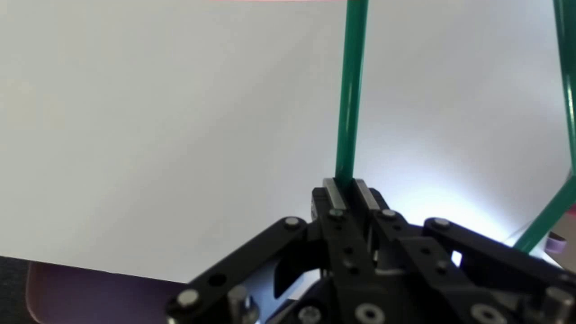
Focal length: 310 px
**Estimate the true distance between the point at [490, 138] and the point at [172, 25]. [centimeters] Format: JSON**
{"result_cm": 55.8}

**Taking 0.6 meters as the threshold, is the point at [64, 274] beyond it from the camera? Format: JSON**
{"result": false}

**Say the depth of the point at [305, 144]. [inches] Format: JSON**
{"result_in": 14.1}

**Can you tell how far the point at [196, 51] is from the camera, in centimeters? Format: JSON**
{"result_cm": 23.6}

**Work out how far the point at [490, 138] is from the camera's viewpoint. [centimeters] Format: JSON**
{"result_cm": 54.8}

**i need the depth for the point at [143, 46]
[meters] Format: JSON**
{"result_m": 0.218}

